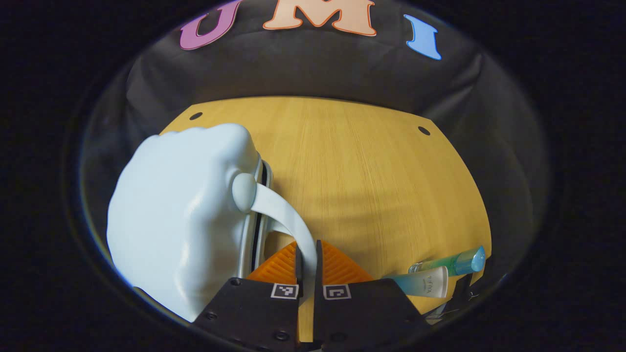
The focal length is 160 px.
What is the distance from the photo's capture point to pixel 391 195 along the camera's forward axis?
0.894ft

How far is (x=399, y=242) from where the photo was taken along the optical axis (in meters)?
0.216

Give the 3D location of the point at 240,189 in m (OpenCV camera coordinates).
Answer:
(-0.058, 0.010, 0.117)

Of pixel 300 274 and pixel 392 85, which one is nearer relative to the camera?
pixel 300 274

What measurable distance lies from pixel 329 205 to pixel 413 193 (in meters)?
0.186

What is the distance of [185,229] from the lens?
0.081 m

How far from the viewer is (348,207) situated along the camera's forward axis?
10.04 inches

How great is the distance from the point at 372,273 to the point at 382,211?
0.399ft

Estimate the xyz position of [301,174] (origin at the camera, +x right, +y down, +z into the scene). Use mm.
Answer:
(-19, -10, 291)

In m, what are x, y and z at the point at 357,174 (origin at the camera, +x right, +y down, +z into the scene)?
(0.089, -0.010, 0.298)

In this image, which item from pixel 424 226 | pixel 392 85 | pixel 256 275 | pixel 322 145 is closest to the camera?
pixel 256 275

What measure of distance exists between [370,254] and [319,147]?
0.857 feet

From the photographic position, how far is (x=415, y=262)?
0.624ft

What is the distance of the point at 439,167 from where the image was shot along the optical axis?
1.087ft

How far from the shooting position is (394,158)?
0.335m

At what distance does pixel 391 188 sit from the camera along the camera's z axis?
28.2cm

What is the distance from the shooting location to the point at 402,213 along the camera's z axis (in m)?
0.250

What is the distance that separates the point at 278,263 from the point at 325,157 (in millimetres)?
260

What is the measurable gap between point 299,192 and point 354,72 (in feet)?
1.559

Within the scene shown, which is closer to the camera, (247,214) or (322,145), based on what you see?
(247,214)

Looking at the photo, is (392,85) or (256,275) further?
(392,85)

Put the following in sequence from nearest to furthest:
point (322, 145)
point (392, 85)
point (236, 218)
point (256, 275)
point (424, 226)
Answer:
point (256, 275), point (236, 218), point (424, 226), point (322, 145), point (392, 85)

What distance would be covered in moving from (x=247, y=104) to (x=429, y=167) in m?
0.603
